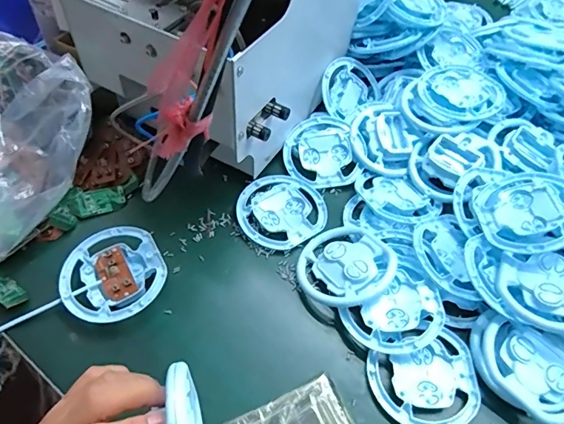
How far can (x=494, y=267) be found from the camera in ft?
1.51

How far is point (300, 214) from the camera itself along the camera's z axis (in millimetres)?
533

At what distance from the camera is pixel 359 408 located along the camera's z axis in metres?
0.41

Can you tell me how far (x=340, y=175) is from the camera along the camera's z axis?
0.57m

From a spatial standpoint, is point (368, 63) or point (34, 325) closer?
point (34, 325)

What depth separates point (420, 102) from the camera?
584mm

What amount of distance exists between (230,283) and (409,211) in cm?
22.6

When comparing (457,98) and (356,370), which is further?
(457,98)

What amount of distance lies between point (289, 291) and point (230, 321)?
69 millimetres

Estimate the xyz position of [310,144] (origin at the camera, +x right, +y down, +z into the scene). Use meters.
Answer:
(0.037, -0.088, 0.584)

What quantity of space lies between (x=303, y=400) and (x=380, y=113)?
1.209 ft

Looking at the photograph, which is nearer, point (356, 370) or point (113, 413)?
point (113, 413)

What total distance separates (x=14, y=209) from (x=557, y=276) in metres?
0.54

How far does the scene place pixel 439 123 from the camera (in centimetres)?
56.6

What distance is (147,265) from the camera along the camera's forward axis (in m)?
0.47

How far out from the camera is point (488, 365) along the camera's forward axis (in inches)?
16.43

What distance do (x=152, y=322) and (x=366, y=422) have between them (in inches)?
8.89

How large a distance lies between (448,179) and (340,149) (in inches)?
5.42

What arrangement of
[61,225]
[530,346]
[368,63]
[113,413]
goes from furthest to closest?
[368,63] → [61,225] → [530,346] → [113,413]

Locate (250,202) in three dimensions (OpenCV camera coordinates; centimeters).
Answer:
(-3.8, -1.1, 53.4)

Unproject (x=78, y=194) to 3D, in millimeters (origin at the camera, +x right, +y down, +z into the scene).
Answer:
(-238, -20, 522)

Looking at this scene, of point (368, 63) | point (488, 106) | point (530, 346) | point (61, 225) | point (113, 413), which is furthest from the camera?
point (368, 63)

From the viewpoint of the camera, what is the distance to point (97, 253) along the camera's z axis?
0.47m
